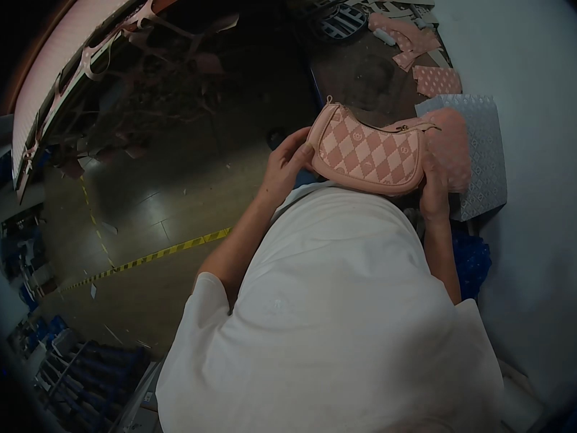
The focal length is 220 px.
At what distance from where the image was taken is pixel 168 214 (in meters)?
1.46

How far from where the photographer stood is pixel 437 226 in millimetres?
312

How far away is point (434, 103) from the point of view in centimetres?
52.0

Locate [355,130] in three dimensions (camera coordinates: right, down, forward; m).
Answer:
(0.102, -0.135, 0.316)

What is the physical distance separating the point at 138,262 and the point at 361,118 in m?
2.01

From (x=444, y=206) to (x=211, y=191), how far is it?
1299 millimetres

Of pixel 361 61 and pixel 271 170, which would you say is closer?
pixel 271 170

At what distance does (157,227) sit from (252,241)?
152.2 centimetres

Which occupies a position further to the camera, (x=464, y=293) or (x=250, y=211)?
(x=464, y=293)

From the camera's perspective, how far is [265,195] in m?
0.36

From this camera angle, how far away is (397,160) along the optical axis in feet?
1.03

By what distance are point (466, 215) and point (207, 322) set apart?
0.78 meters

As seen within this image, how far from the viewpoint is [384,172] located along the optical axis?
326 millimetres

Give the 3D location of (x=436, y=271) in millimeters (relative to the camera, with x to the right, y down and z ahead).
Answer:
(258, 95, 317)

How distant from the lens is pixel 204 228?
4.811ft

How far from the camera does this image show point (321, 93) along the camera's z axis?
694mm

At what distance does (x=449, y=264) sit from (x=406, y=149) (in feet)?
0.71

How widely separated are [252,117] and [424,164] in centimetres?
112.4

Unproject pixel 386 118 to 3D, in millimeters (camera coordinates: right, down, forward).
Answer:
(344, -359, 686)

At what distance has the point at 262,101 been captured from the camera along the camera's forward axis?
120.0 cm
